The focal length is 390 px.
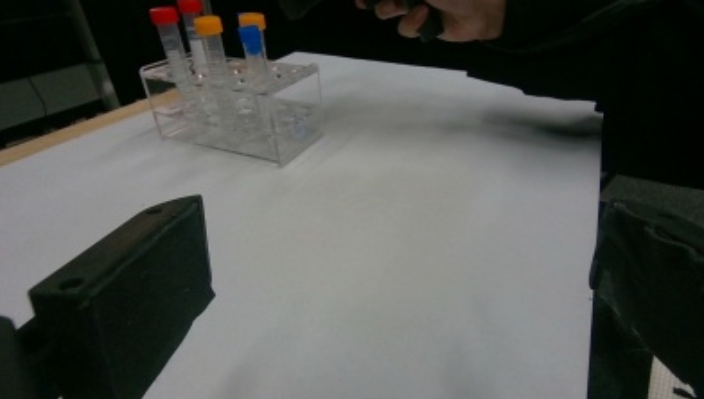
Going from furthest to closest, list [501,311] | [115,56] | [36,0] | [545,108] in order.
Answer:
1. [115,56]
2. [36,0]
3. [545,108]
4. [501,311]

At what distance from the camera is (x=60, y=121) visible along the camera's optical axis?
1934 millimetres

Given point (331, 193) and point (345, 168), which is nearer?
point (331, 193)

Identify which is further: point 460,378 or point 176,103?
point 176,103

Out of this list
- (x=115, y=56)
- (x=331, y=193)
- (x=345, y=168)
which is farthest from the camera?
(x=115, y=56)

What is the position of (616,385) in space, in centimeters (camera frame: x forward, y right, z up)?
(17.6, 12.2, -8.6)

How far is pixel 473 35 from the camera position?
360mm

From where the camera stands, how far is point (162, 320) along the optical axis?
0.245 ft

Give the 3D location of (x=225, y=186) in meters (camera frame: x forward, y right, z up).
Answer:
(0.336, -0.108, 0.012)

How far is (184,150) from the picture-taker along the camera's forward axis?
0.397 metres

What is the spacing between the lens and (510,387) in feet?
0.583

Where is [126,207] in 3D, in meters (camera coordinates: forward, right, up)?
(0.314, -0.179, -0.006)

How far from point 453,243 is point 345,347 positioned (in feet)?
0.347

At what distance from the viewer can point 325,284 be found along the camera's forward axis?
9.33 inches

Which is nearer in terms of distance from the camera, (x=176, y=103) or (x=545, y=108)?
(x=176, y=103)

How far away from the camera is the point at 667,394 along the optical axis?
0.550 feet

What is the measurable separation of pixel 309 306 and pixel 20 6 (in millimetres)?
1899

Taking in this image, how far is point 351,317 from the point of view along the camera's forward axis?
0.708ft

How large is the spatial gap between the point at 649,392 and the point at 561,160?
22.5 centimetres

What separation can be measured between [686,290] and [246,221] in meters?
0.265

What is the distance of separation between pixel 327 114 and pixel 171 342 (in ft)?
1.338

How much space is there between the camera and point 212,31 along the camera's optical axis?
12.77 inches

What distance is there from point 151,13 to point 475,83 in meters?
0.395
